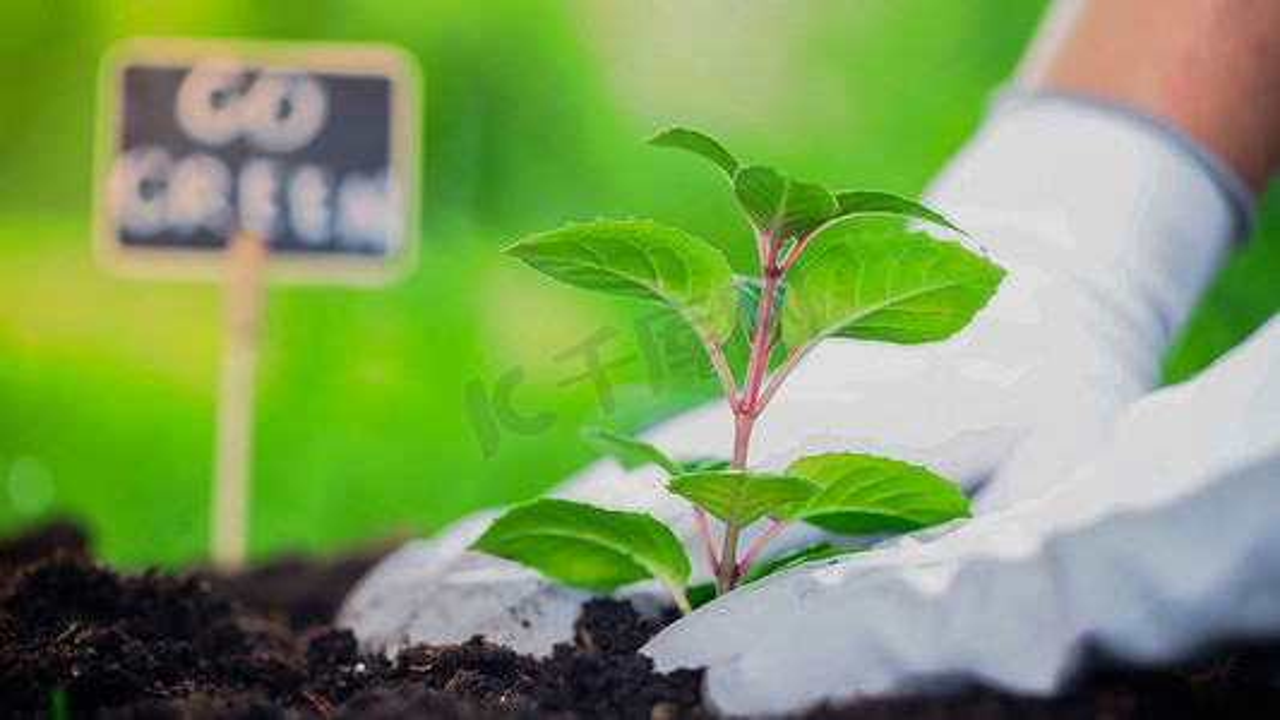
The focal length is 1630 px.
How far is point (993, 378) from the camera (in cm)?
38.2
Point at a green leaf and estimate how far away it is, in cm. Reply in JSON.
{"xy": [640, 267], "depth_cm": 30.5}
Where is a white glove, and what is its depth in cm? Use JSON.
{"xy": [923, 406], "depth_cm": 37.6}
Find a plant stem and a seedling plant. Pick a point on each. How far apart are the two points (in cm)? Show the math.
Plant stem: at (762, 330), depth ≈ 30.9 cm
Seedling plant: at (776, 330), depth ≈ 31.5 cm
Offset in the image plane ≈ 0.3 cm
Depth offset = 31.5 - 30.9 = 0.6 cm
Straight-line distance = √(offset in the image plane² + depth offset²) = √(0.3² + 0.6²) = 0.7 cm
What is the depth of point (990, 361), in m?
0.386
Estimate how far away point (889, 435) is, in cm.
37.2
